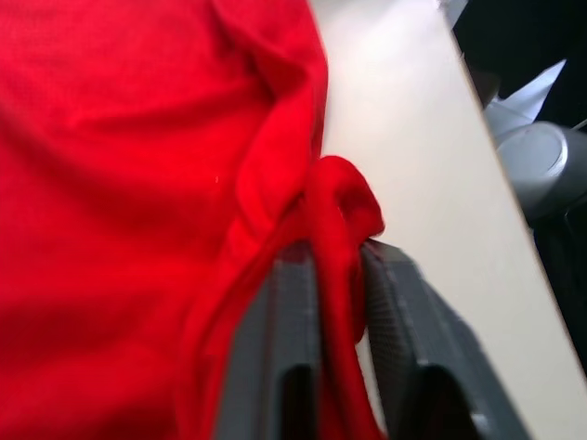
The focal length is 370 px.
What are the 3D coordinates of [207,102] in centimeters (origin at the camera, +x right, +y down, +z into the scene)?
(-3.9, -5.3, 16.6)

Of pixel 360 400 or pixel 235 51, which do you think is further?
pixel 235 51

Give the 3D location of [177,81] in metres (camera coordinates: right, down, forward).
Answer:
(-0.055, -0.067, 0.176)

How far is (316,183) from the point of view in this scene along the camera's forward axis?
3.56 inches

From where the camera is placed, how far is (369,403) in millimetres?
71

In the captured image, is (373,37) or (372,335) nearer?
(372,335)

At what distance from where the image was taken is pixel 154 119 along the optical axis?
163mm

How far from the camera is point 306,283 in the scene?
6.8 cm

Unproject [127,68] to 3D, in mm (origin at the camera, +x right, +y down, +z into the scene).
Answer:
(-83, -76, 183)

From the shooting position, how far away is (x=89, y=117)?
0.161 meters

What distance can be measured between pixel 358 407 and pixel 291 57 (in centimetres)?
15.0

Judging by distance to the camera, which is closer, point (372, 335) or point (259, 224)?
point (372, 335)

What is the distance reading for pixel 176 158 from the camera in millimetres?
146

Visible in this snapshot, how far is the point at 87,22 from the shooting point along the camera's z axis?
199mm

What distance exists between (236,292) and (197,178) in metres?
0.054

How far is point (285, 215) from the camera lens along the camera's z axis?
0.354 ft

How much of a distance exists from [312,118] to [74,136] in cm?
9.8

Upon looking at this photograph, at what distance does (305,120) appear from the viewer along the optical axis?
0.139 meters

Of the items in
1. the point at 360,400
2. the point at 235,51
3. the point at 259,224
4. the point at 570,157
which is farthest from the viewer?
the point at 570,157

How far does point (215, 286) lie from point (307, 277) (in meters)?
0.041

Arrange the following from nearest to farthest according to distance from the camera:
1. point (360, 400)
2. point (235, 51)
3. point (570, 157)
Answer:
point (360, 400) < point (235, 51) < point (570, 157)

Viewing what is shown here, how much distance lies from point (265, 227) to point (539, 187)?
33.6 centimetres
